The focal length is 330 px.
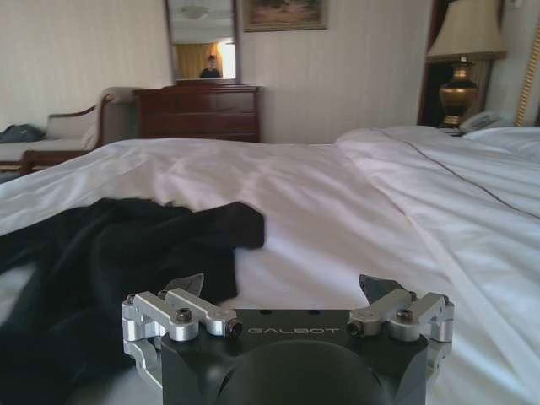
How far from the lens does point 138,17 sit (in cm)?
321.4

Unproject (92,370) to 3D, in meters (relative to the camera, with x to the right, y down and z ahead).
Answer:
(-0.157, 0.151, 0.297)

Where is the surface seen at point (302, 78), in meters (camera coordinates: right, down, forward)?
(0.364, -1.263, 3.289)

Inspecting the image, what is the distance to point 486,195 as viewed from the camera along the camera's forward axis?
1.884 feet

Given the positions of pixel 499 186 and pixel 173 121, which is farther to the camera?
pixel 173 121

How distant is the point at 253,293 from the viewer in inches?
17.14

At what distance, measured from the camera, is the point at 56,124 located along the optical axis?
3.502m

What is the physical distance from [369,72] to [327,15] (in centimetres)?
66.4

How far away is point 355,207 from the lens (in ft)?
2.293

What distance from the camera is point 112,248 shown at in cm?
41.1

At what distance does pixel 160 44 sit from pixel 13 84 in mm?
1700

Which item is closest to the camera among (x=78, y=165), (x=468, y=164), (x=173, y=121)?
(x=468, y=164)

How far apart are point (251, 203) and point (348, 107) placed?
2965 millimetres

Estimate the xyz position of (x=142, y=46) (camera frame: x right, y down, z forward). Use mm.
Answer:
(-1245, -1589, 3303)

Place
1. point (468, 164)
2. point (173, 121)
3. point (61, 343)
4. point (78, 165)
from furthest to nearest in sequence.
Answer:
point (173, 121) > point (78, 165) > point (468, 164) > point (61, 343)

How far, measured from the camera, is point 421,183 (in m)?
0.674

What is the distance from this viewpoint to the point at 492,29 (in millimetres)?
1832

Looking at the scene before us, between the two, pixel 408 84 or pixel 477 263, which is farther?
pixel 408 84

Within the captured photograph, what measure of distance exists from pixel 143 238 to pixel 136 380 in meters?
0.185

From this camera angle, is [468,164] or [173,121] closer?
[468,164]

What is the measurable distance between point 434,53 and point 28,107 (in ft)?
13.007

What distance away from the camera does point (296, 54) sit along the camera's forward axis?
10.574 feet

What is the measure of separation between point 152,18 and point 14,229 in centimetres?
327.5
